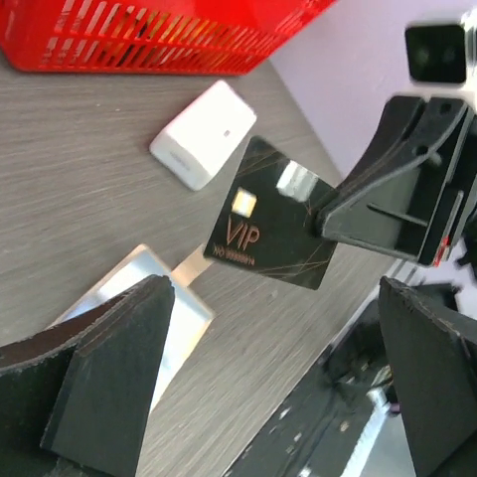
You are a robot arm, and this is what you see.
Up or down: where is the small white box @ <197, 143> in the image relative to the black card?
Up.
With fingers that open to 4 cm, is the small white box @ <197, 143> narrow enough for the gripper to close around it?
No.
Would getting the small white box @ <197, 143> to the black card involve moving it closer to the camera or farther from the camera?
Closer.
